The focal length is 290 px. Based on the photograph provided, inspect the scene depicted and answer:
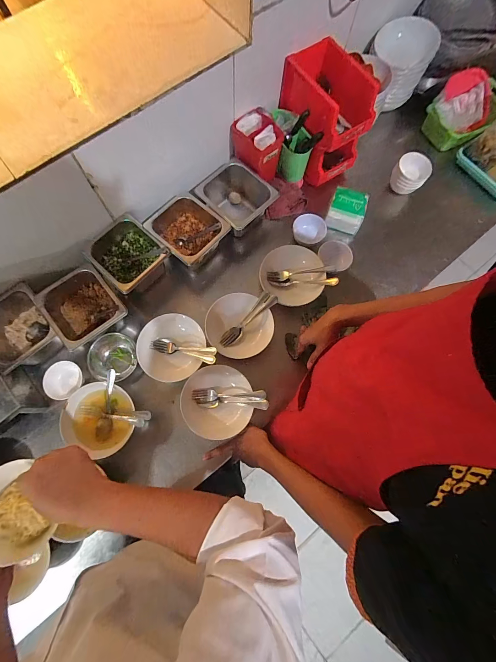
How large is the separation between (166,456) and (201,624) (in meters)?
0.448

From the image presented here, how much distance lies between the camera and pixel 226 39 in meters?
0.638

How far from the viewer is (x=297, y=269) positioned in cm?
80.1

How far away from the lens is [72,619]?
36.8 centimetres

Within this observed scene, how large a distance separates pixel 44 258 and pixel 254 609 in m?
0.794

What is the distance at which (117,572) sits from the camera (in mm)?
452

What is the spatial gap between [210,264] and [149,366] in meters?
0.346

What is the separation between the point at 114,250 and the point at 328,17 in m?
0.788

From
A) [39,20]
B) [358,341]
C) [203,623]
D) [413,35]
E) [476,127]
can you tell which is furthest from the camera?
[476,127]

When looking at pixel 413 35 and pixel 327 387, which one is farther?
pixel 413 35

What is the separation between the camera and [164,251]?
0.715 m

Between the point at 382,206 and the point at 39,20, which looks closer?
the point at 39,20

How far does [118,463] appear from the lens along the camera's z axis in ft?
2.199

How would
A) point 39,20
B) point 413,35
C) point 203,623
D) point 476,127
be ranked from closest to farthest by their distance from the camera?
point 203,623 < point 39,20 < point 413,35 < point 476,127

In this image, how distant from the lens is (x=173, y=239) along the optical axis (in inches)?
31.63

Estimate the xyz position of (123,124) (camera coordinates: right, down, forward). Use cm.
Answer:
(-25.1, -41.5, 58.0)

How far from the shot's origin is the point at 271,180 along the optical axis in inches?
33.10

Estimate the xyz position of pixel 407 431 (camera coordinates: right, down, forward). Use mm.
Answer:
(146, 93, 269)

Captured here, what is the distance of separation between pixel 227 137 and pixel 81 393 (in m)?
0.780

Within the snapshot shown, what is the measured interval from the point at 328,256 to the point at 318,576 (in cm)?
152.5

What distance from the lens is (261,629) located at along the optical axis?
0.269m

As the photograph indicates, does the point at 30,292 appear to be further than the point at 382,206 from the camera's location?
No

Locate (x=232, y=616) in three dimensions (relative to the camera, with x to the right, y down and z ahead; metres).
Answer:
(-0.015, 0.279, 0.273)
